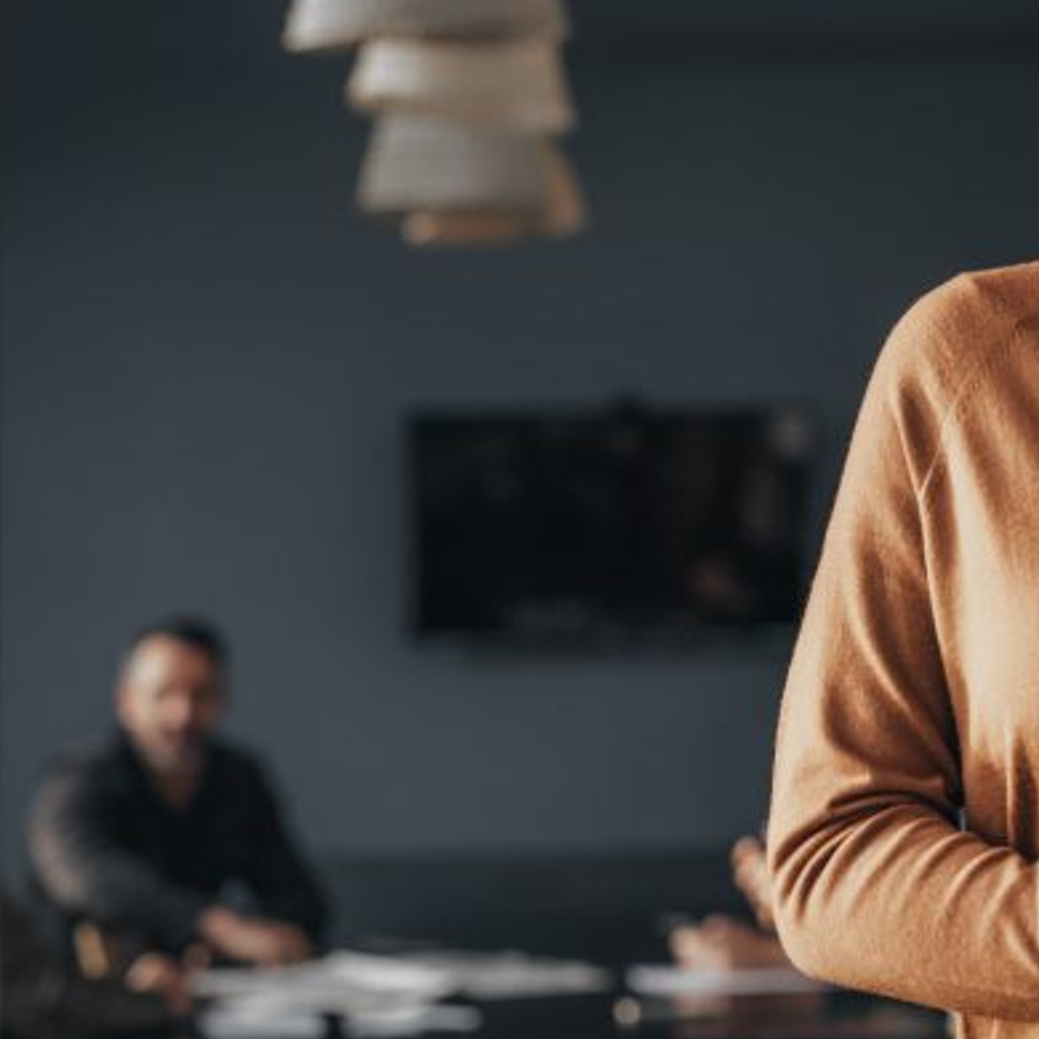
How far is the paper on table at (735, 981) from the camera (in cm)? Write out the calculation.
Endpoints: (625, 982), (821, 985)
Actual size ≈ 29.9 cm
Size in pixels = sqrt((821 - 625)^2 + (985 - 982)^2) = 196 px
Focal length ≈ 3130 px
Depth = focal length * actual size / size in pixels = 3130 * 29.9 / 196 = 477.5 cm
